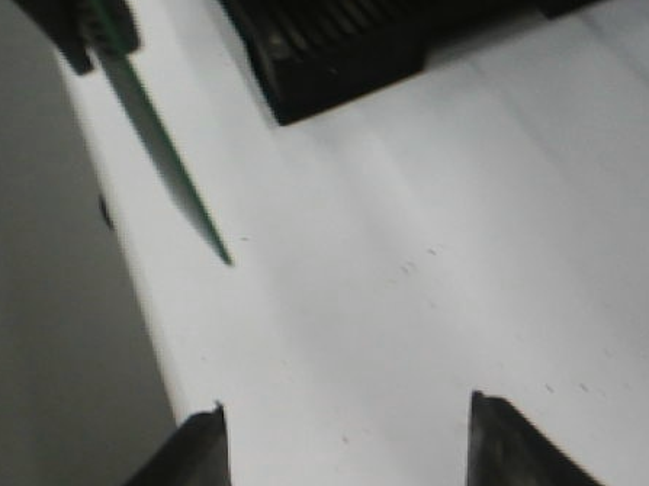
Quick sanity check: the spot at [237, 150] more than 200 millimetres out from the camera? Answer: yes
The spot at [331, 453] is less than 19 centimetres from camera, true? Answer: no
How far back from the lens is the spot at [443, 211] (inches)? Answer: about 14.5 inches
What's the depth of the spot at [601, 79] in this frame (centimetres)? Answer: about 40.8 centimetres
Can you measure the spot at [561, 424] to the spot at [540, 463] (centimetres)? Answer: about 22.4 centimetres
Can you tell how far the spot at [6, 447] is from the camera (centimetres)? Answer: about 94.5 centimetres
